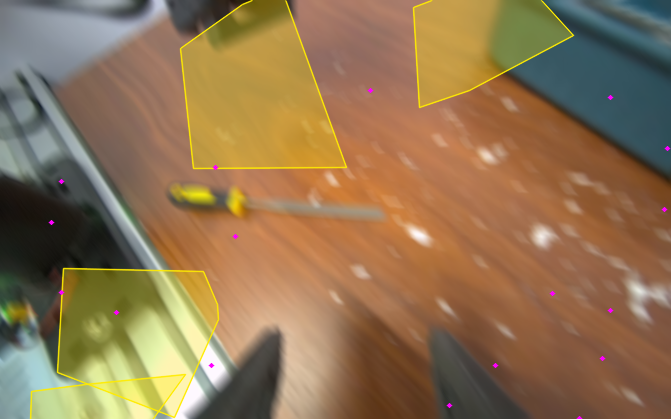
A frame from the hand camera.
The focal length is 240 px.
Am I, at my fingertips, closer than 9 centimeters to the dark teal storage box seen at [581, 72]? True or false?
false
